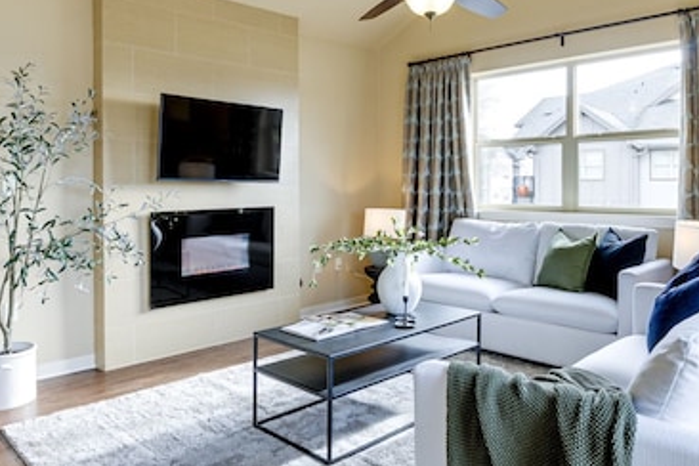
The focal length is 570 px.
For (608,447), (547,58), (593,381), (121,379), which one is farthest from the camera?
(547,58)

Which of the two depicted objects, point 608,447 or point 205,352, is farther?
point 205,352

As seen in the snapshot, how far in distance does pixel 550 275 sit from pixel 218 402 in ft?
7.95

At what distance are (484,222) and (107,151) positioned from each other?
301cm

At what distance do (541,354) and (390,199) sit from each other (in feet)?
8.38

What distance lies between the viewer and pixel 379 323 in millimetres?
3068

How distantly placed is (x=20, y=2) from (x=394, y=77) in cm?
340

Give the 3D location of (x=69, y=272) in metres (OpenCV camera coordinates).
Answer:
(-1.88, 0.26, 3.83)

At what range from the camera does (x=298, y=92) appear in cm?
518

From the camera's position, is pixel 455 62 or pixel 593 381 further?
pixel 455 62

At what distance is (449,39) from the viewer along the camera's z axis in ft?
17.5

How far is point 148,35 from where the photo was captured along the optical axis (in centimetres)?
400

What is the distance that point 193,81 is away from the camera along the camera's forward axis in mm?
4270

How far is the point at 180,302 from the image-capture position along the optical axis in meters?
4.26

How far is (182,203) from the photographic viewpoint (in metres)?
4.26

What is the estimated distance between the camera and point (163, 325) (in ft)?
13.8

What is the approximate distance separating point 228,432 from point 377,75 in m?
4.18

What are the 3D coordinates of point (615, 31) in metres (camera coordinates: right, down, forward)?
(2.02, -1.53, 4.28)

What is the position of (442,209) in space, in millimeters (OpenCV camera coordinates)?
(870, -228, 5355)

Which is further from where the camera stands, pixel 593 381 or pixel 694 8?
pixel 694 8

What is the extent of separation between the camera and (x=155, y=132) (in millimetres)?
4065

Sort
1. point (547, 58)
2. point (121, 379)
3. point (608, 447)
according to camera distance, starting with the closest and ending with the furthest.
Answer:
1. point (608, 447)
2. point (121, 379)
3. point (547, 58)

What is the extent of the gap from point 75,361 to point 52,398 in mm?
512
